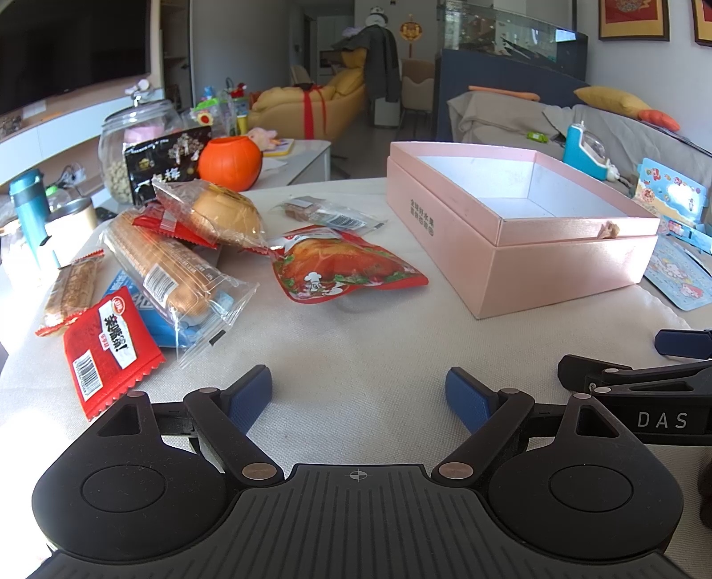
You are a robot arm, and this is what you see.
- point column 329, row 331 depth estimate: 19cm
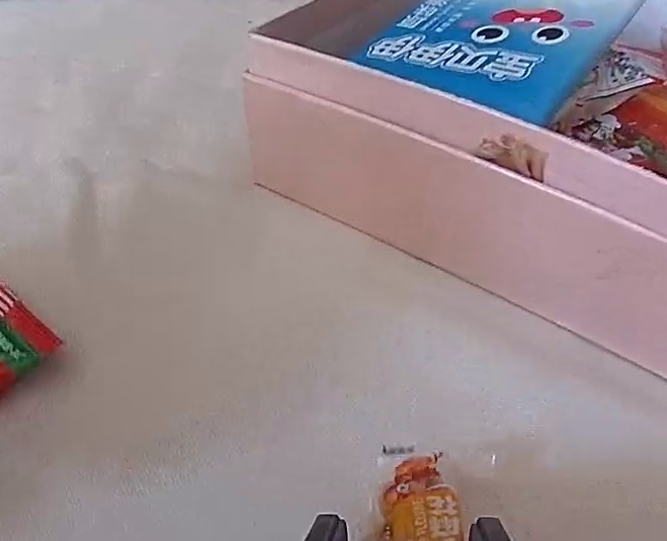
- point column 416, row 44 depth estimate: 27cm
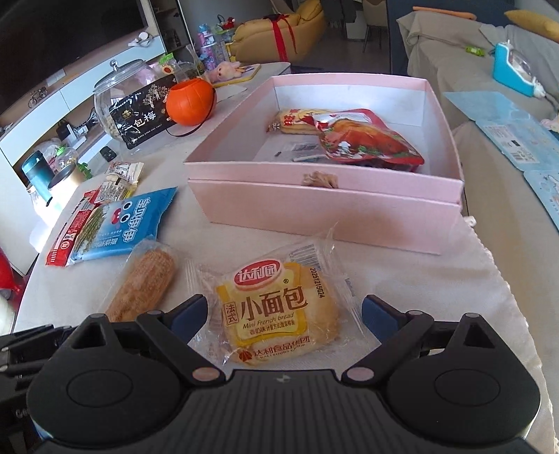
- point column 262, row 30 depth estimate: 139cm
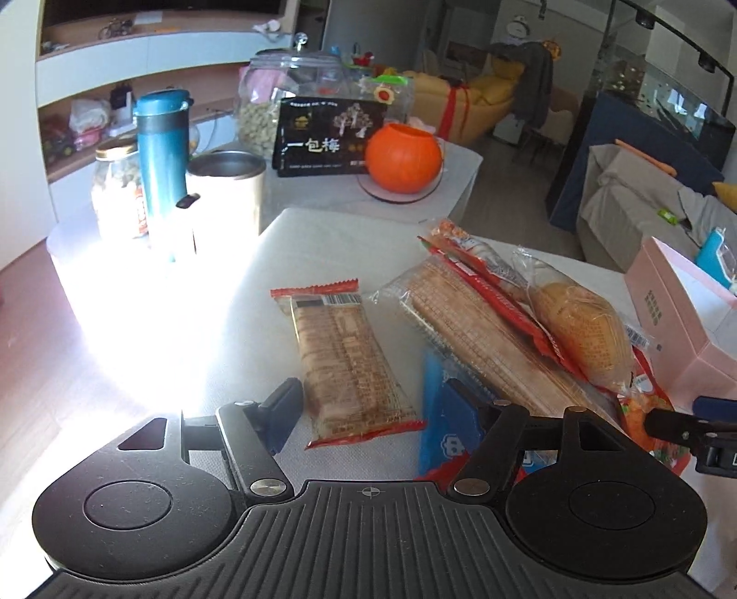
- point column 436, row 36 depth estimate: 441cm
